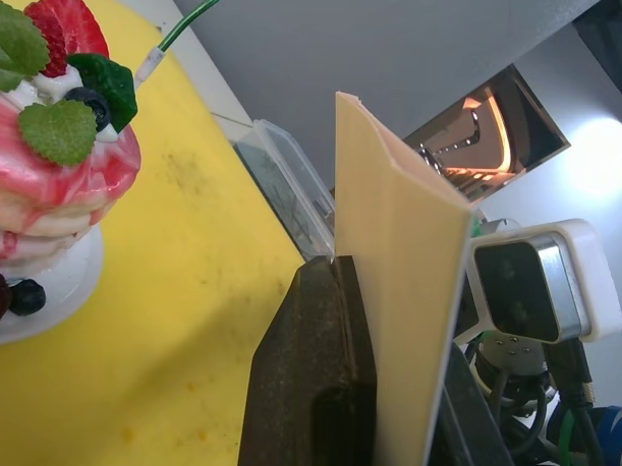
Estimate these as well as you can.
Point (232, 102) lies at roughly 66 cm from the camera.
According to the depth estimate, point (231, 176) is 43 cm from the camera.
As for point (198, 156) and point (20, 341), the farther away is point (198, 156).
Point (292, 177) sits 49 cm from the camera.
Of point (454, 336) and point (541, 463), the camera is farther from point (541, 463).
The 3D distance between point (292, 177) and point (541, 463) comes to 37 cm.
